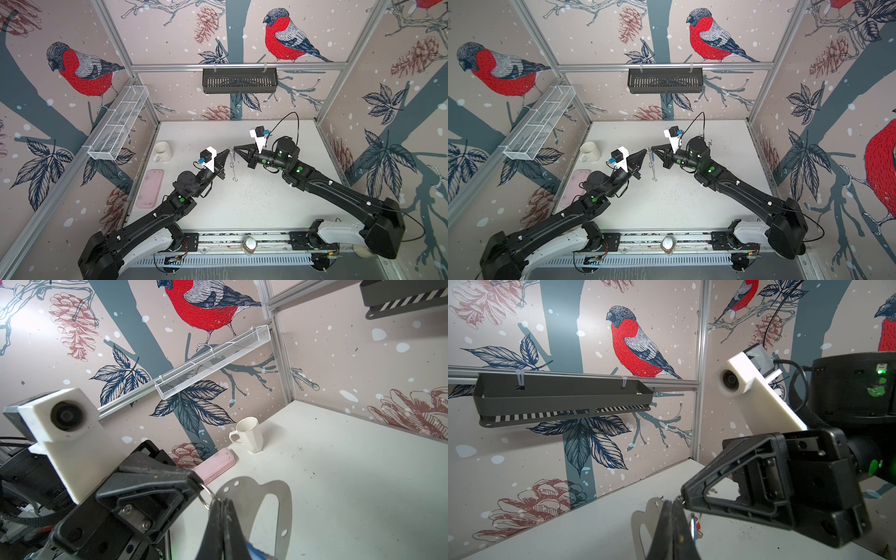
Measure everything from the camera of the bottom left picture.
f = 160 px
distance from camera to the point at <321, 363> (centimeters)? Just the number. 60.2
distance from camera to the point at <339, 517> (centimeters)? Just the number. 34.6
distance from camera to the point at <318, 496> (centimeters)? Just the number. 39.5
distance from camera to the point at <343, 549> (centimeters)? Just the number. 30.4
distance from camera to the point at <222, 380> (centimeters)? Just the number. 68.9
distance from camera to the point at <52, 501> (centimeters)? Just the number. 16.4
